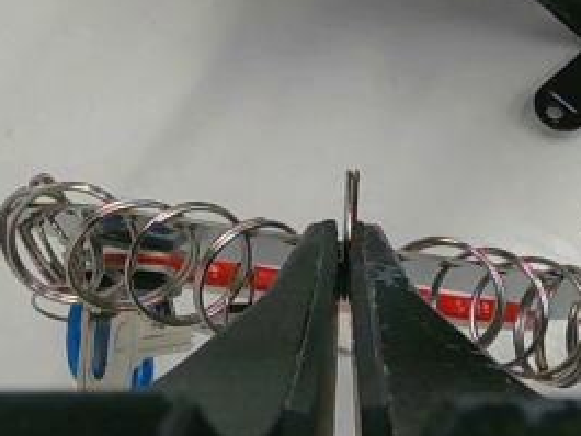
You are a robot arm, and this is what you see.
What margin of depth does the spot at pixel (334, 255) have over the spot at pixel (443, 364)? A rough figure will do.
2in.
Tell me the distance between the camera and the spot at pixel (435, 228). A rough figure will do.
12in.
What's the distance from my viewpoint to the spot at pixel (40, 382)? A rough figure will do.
13in.
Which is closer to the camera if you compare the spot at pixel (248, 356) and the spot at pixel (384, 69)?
The spot at pixel (248, 356).
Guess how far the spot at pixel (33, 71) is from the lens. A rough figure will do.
15in.
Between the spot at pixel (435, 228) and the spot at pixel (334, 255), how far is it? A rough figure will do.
7in.
